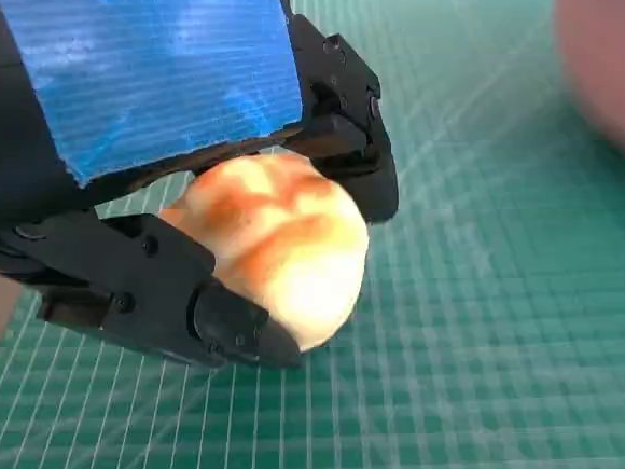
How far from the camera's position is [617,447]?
0.133 metres

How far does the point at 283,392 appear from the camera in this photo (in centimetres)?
15.4

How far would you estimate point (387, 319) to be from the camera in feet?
0.558

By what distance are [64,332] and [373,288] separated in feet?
0.435

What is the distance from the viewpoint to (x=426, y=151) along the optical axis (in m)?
0.233

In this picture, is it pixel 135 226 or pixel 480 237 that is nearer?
pixel 135 226

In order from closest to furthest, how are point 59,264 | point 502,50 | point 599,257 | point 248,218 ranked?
point 59,264
point 248,218
point 599,257
point 502,50

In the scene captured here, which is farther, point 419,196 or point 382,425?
point 419,196

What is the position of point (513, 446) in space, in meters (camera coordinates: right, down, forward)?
(0.066, 0.070, 0.136)

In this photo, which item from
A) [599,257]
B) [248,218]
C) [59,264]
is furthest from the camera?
[599,257]

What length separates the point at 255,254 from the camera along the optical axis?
0.403 ft

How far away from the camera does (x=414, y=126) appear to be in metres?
0.248

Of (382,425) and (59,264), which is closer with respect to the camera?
(59,264)

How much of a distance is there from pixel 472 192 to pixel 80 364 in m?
0.193

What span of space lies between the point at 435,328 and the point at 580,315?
57mm

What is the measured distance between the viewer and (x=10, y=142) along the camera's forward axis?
2.00 inches

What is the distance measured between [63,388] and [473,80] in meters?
0.278

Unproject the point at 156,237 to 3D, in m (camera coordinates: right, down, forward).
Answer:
(-0.031, 0.001, 0.083)

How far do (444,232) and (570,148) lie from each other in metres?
0.093

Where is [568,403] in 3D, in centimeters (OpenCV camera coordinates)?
(8.9, 5.9, 14.3)

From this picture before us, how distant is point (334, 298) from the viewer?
126 millimetres

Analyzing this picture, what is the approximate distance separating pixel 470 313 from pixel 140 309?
0.435 ft

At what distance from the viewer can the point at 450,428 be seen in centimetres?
14.1
